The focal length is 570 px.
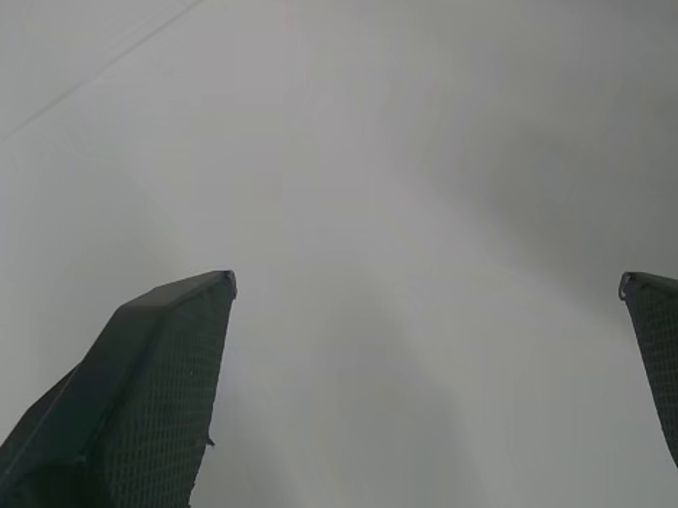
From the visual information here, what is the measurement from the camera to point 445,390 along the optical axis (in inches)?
6.86

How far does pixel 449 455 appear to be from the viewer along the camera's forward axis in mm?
162

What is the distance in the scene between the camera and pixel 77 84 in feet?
1.017

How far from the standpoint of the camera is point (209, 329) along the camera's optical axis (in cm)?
9.0

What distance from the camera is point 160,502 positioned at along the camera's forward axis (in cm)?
7.1

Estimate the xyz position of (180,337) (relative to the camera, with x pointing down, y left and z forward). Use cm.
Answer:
(1.1, 2.1, 7.8)

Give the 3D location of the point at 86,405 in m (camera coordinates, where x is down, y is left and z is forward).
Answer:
(0.016, 0.026, 0.062)

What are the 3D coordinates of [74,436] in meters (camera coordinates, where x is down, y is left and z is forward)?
(0.018, 0.026, 0.059)

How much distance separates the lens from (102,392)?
63 mm

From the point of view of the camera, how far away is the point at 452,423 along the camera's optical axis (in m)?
0.167

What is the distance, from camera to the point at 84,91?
306 millimetres

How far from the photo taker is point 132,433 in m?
0.064
